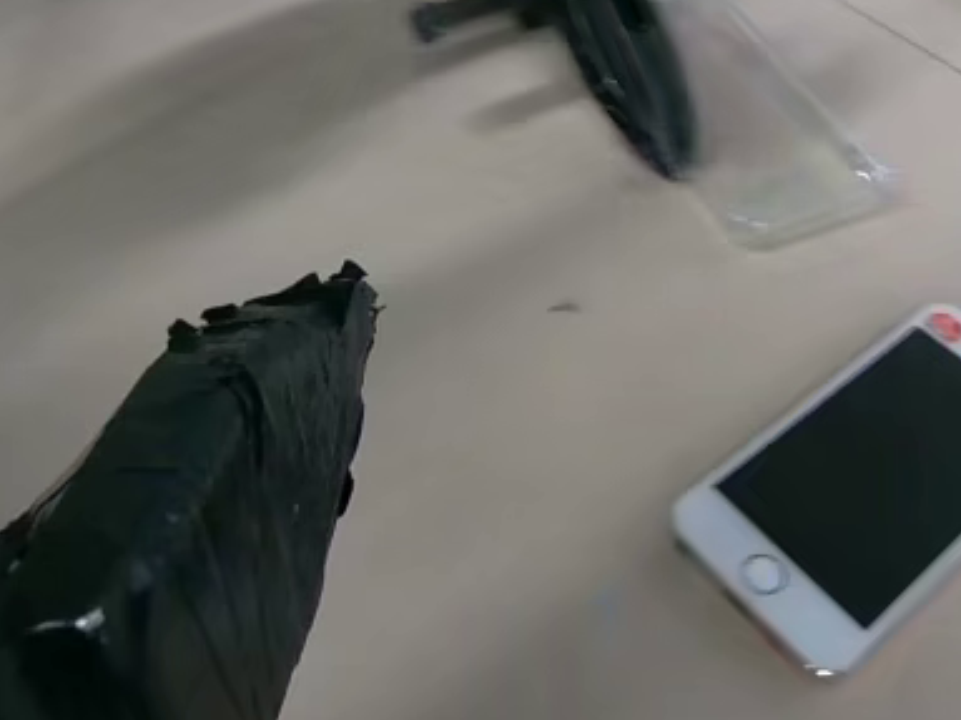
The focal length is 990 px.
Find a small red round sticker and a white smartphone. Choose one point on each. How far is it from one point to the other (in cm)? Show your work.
Small red round sticker: pixel (944, 324), depth ≈ 27.2 cm
White smartphone: pixel (839, 520), depth ≈ 22.6 cm
Gap across the image ≈ 5.8 cm
Depth gap = 27.2 - 22.6 = 4.6 cm
Straight-line distance = √(gap across the image² + depth gap²) = √(5.8² + 4.6²) = 7.4 cm
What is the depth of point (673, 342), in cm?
26.9
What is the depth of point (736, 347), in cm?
26.8
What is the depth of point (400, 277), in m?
0.28
